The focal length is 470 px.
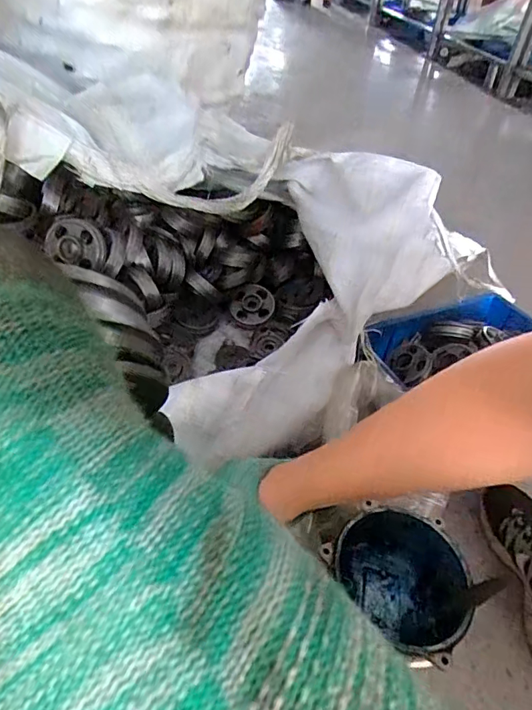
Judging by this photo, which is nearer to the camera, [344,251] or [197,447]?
[197,447]

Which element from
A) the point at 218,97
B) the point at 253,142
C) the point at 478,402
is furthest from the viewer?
the point at 218,97

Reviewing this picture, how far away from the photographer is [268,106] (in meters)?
2.316

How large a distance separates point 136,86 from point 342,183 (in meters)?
0.402

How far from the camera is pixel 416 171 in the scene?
2.737 feet

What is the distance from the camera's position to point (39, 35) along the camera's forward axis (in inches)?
53.78

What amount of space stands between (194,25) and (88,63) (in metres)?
0.351

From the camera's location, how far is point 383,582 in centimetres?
55.5

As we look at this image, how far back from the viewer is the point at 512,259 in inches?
57.81

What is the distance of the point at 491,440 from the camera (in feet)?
1.037

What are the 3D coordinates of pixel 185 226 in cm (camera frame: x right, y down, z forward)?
(-14.8, -23.5, 85.8)

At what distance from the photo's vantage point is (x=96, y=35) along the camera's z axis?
140.2 cm

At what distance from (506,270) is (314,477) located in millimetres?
1330

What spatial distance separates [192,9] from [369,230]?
1147mm

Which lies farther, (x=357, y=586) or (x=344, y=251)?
(x=344, y=251)

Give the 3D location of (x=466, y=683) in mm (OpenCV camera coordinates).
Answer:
(264, 431, 613)

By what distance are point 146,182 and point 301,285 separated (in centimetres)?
34.7

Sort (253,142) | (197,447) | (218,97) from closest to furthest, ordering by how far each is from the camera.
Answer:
(197,447), (253,142), (218,97)

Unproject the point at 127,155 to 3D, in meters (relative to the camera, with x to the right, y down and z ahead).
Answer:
(-0.233, -0.335, 0.784)

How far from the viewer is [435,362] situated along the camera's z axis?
0.839 metres

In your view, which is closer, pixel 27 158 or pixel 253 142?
pixel 27 158

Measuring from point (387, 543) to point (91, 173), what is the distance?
2.266 feet

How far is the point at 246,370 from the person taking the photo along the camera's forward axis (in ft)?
1.885
